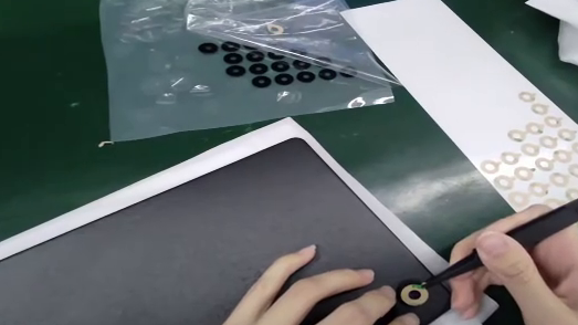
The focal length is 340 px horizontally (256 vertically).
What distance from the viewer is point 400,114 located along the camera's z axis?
0.239 meters

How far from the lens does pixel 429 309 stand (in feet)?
0.552

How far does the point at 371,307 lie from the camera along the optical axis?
5.73 inches

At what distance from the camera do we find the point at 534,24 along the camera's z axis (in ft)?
0.873

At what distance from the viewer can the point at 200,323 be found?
18.4cm

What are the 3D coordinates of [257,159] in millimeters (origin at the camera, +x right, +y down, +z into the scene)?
(-17, -3, 223)

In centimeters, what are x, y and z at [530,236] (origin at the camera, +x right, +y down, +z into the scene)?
(11.8, 4.9, 15.0)

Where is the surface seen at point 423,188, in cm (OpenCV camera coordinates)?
(8.8, 2.2, 21.4)

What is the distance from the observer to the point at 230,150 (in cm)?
23.1

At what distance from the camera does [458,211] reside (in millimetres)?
204

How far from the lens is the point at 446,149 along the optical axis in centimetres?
22.2

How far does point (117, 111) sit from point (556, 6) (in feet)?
1.179

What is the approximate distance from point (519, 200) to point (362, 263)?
0.118 meters

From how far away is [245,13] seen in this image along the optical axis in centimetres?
29.8
